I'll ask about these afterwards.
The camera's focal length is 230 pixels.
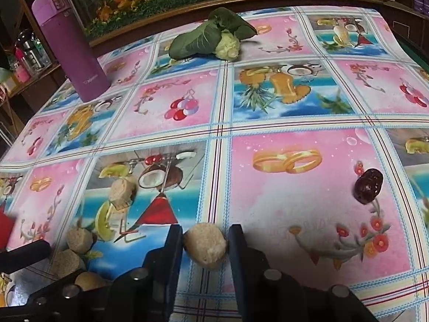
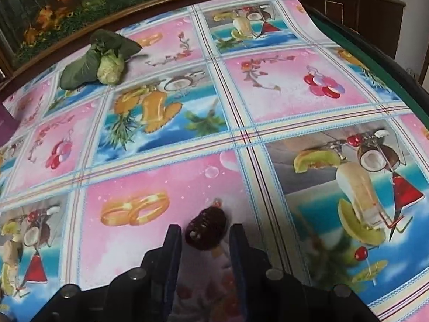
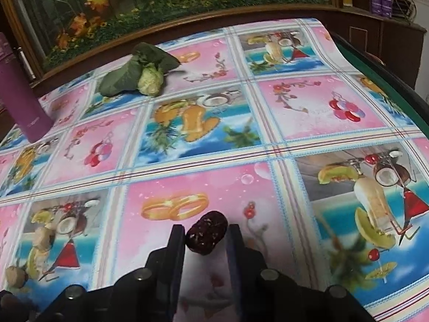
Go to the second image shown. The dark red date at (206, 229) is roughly 2.8 cm across.
